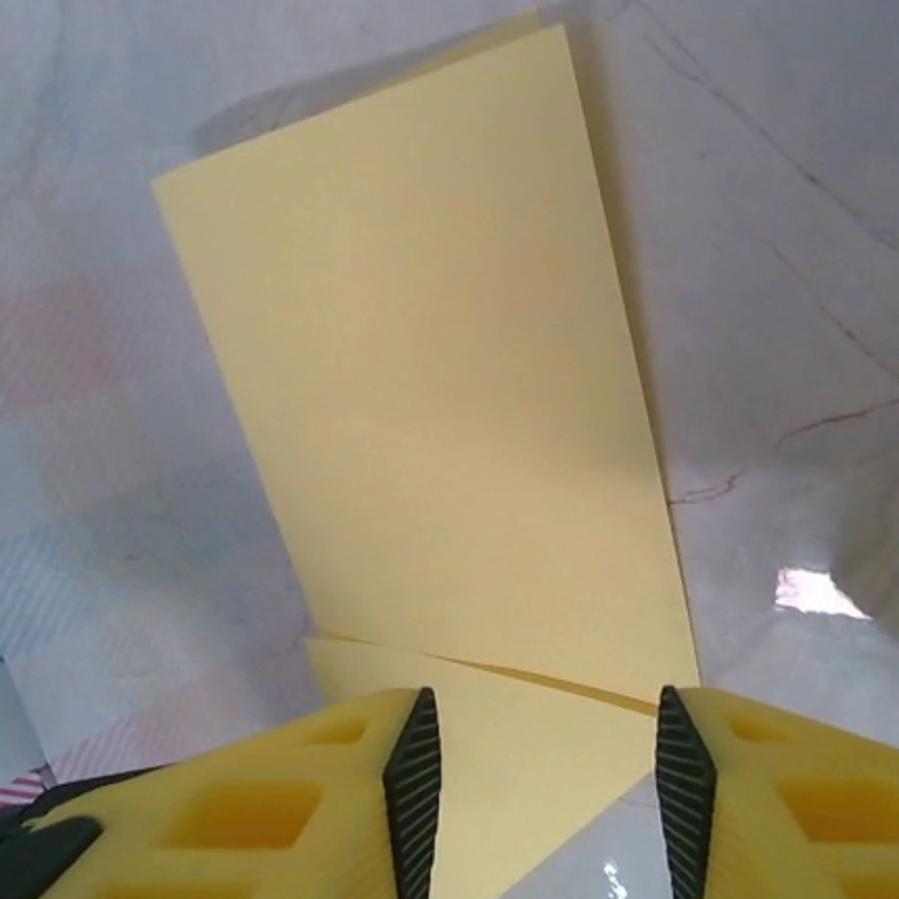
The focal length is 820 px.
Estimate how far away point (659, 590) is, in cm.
11.8
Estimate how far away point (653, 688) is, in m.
0.13
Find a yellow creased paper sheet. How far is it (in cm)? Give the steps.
Position in the image: (398, 258)
Endpoints: (356, 101), (598, 810)
Span in the image = √((598 − 356)² + (810 − 101)²) = 749 px
Physical span ≈ 12.7 cm
Distance from the camera = focal length × physical span / span in the image = 820 × 12.7 / 749 = 13.9 cm
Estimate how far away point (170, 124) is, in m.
0.17
